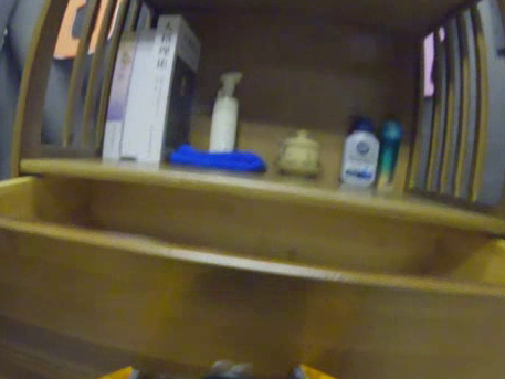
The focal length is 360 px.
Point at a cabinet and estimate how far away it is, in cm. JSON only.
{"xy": [284, 53], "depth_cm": 58.6}
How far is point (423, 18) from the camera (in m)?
0.416
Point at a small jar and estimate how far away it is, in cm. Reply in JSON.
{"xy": [300, 154], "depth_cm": 55.6}
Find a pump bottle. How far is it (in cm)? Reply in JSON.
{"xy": [225, 113], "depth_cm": 58.0}
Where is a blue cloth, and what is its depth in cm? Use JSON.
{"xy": [218, 159], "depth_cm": 52.0}
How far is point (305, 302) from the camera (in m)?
0.130
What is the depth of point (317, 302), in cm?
13.0
